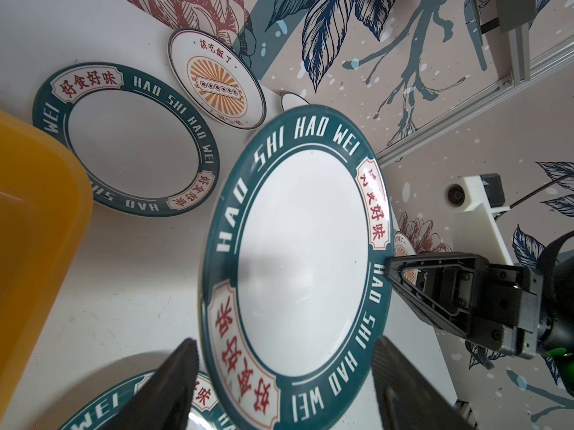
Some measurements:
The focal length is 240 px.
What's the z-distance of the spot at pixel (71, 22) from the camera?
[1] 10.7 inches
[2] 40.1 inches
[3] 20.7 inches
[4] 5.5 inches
[1] 10.7 inches
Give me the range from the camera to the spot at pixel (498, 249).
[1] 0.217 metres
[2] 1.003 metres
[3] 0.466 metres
[1] 0.217 metres
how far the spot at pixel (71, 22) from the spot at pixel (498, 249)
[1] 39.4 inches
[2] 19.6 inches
[2] 19.6 inches
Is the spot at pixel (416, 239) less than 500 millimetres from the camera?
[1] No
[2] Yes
[1] No
